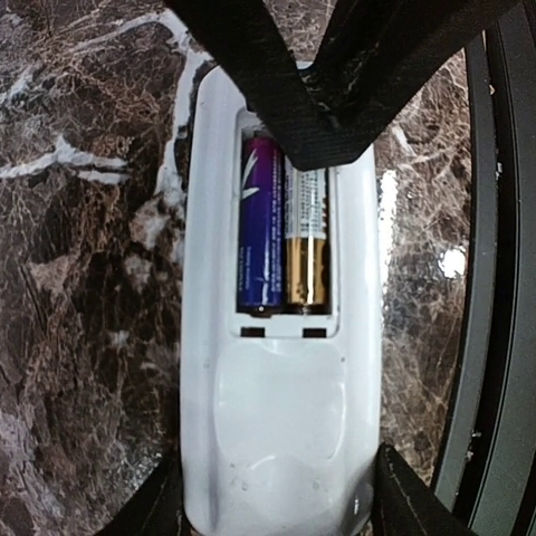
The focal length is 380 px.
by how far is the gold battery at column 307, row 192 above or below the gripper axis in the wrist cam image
0.067 meters up
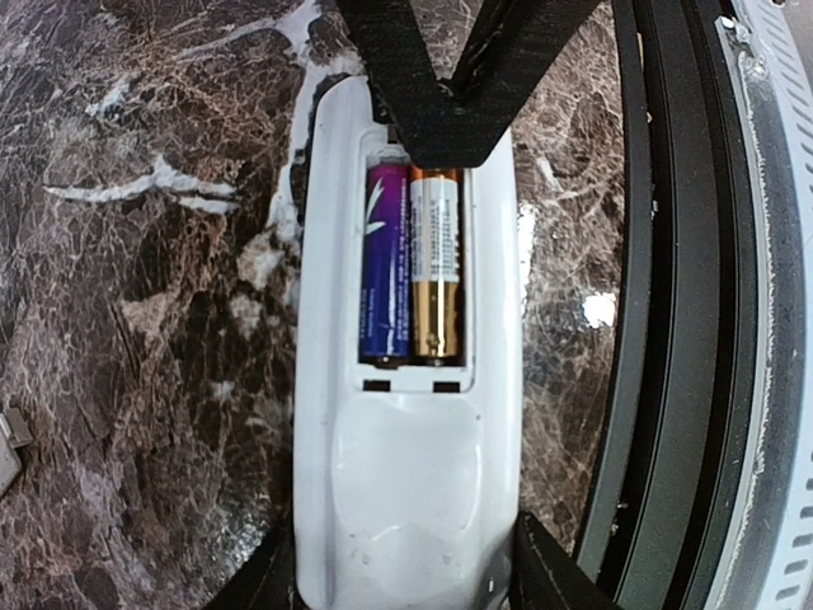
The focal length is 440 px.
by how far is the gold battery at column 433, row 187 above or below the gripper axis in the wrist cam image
0.073 meters up
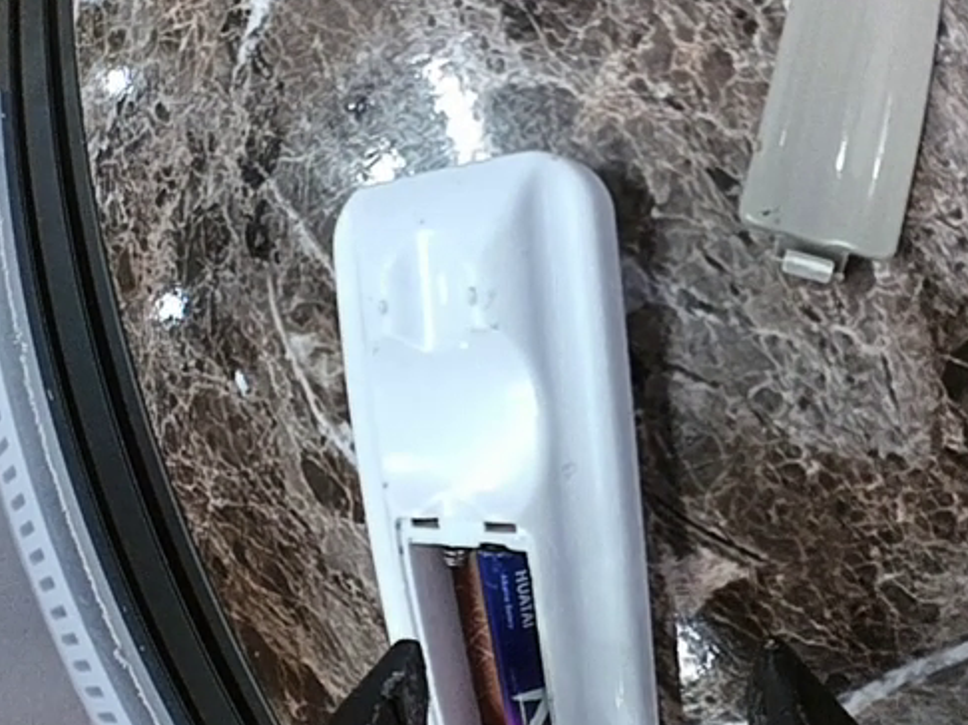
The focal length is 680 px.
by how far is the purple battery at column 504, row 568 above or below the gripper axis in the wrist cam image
0.010 meters up
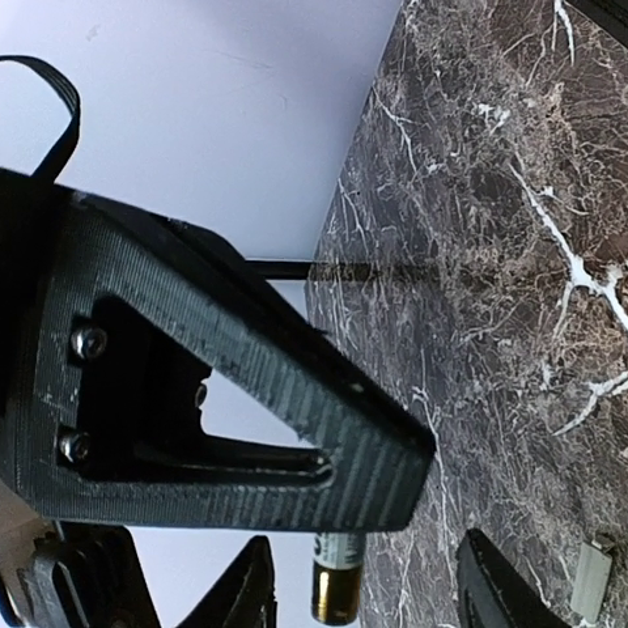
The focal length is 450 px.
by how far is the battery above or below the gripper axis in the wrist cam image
0.017 meters up
